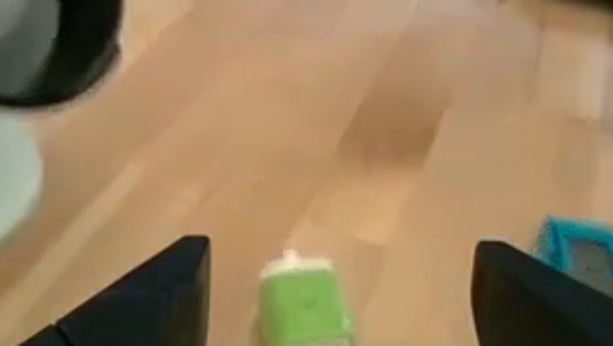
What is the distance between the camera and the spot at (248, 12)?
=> around 507 mm
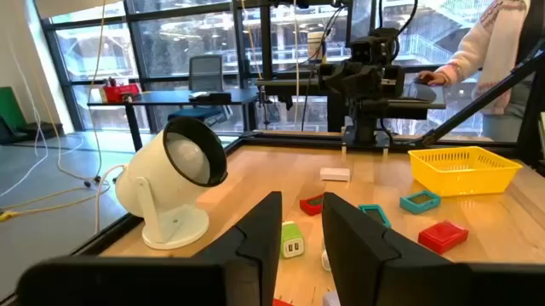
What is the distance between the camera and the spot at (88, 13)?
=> around 3532 mm
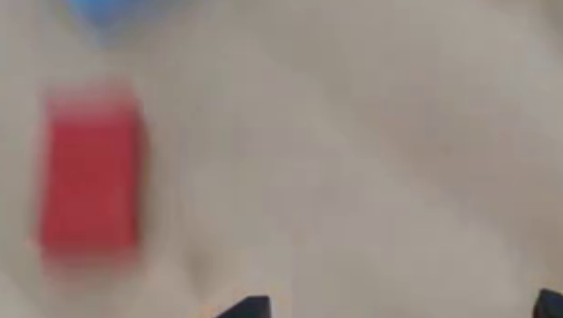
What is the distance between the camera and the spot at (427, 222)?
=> around 233 mm
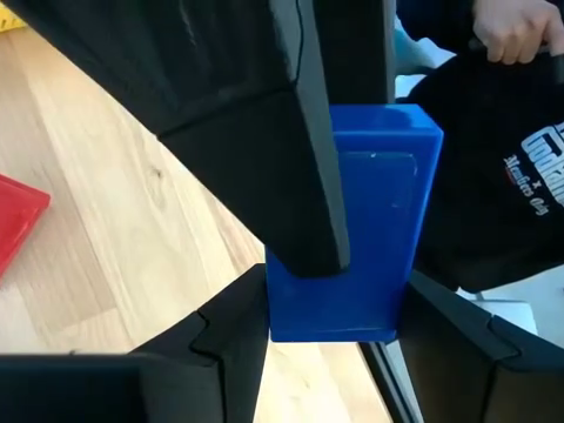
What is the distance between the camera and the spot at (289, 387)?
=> around 309 mm
